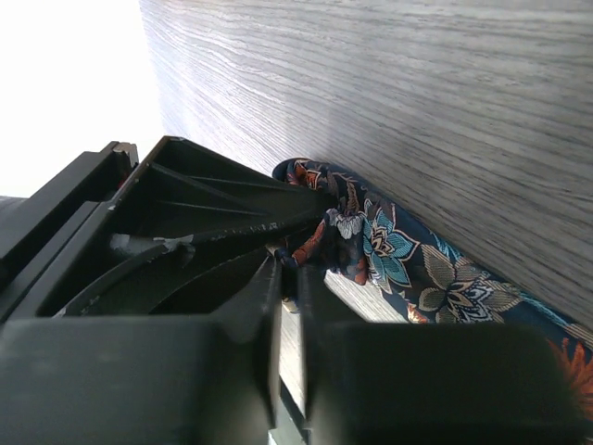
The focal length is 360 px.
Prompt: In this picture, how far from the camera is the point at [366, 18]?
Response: about 12.6cm

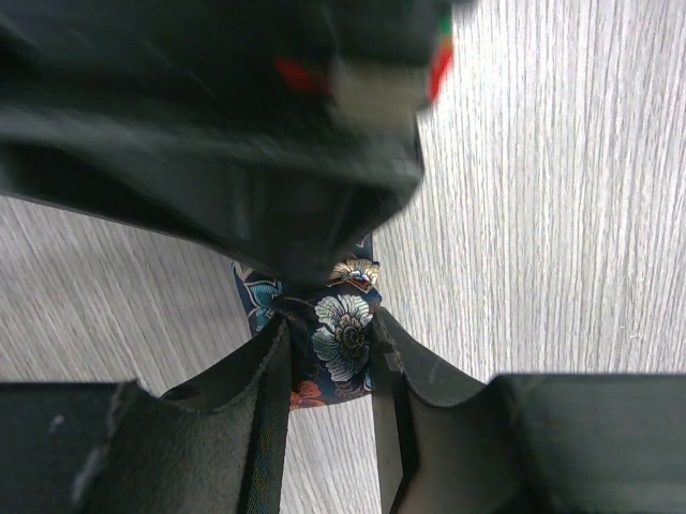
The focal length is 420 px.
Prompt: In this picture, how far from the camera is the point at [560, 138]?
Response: about 14.8cm

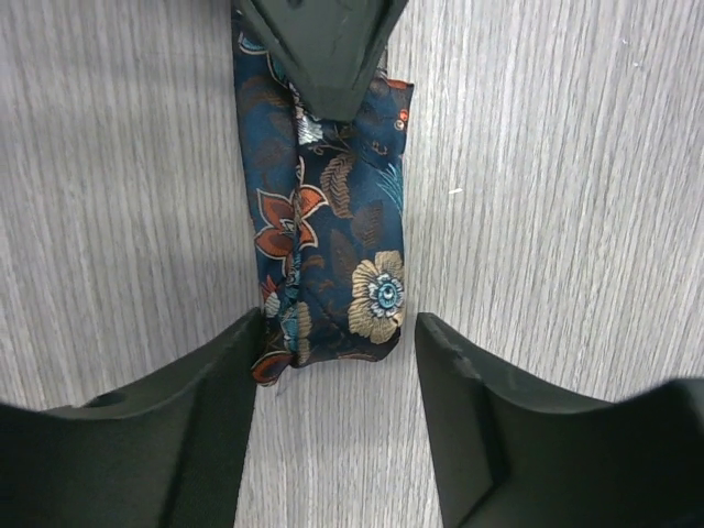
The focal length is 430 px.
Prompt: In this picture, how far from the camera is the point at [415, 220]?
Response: about 14.8cm

